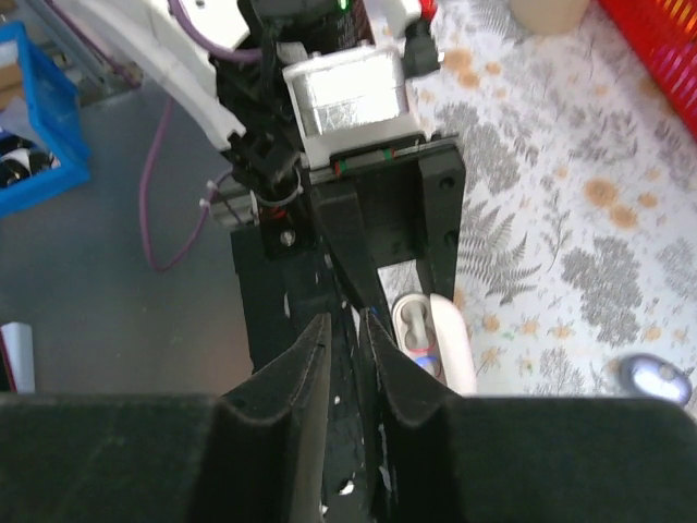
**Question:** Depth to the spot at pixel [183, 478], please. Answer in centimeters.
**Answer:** Around 3.1 cm.

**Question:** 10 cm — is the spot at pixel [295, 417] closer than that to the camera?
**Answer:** Yes.

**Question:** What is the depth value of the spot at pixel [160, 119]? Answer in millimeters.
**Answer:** It's 662 mm away.

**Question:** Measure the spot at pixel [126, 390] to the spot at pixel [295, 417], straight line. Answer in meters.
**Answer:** It's about 0.551 m.

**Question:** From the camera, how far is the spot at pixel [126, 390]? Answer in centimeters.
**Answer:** 52.5 cm or so.

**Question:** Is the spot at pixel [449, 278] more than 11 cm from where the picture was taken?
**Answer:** Yes.

